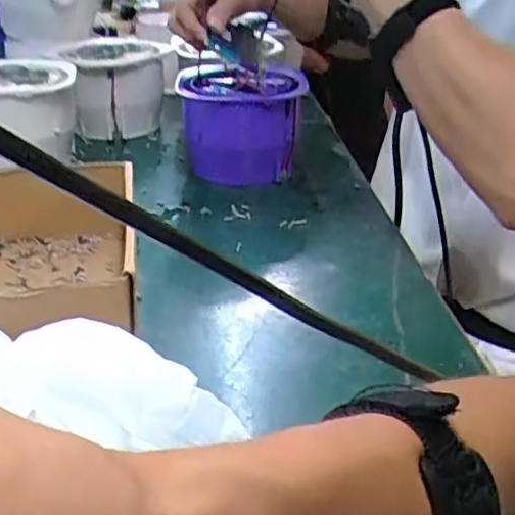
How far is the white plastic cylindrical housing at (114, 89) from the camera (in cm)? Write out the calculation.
Endpoints: (58, 52), (172, 51)
Actual span ≈ 14.1 cm
Span in pixels = √((172 − 58)² + (52 − 51)²) = 114 px
Focal length ≈ 660 px
Depth = focal length × actual span / span in pixels = 660 × 14.1 / 114 = 81.6 cm
